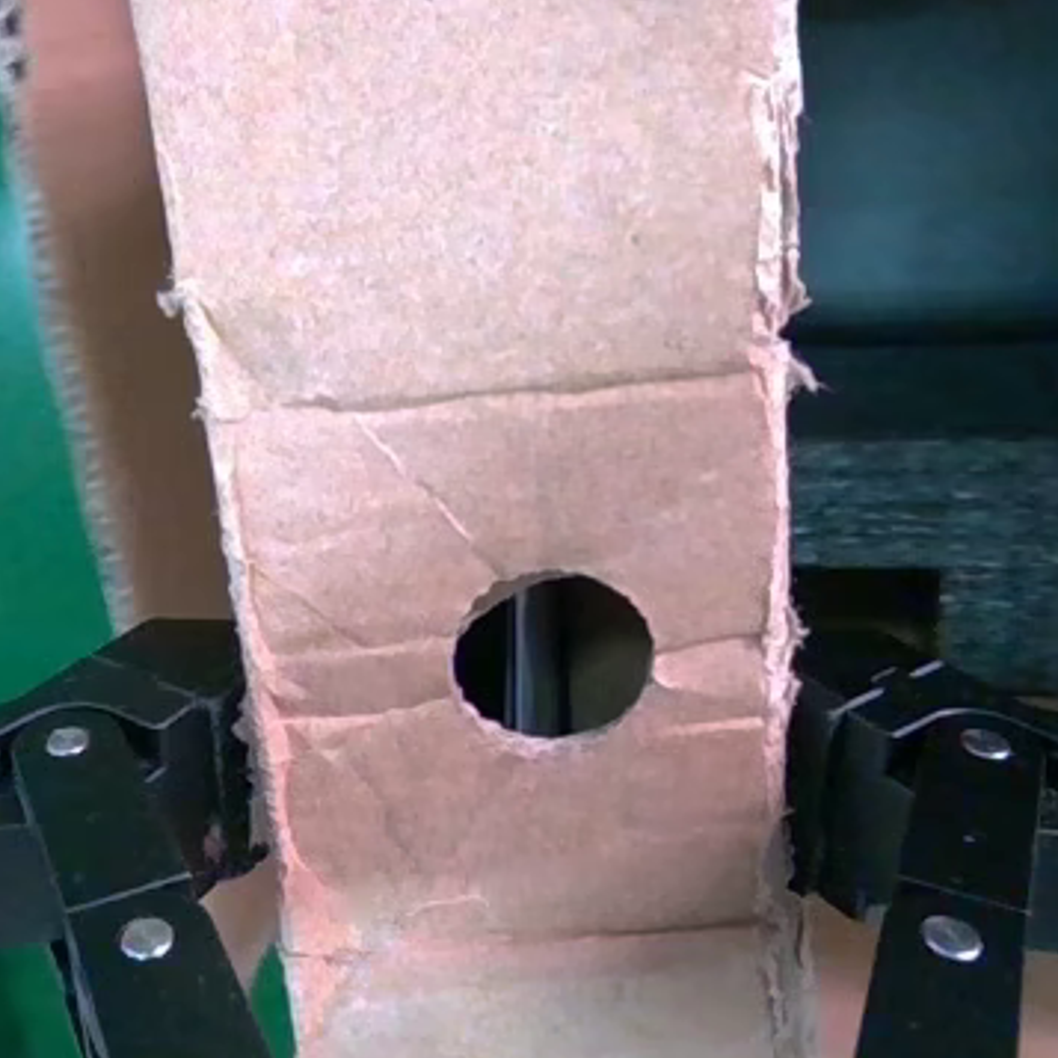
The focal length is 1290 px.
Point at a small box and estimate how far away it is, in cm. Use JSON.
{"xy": [487, 401], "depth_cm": 11.6}
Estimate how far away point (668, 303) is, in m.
0.112
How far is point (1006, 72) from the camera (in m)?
0.380
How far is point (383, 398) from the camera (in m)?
0.116
